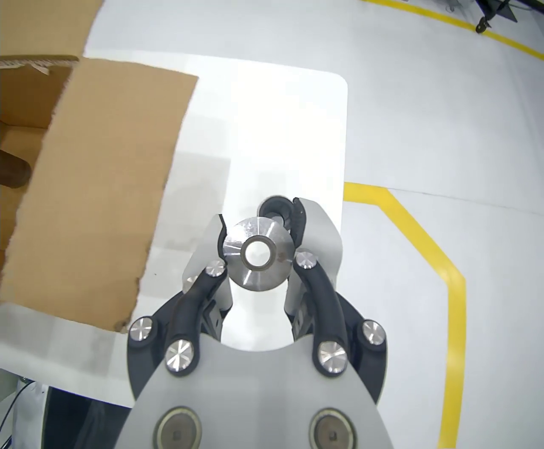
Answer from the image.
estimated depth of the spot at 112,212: 15.4 centimeters
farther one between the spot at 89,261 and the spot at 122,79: The spot at 122,79
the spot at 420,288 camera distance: 84.4 centimeters
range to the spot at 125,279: 14.6 centimeters
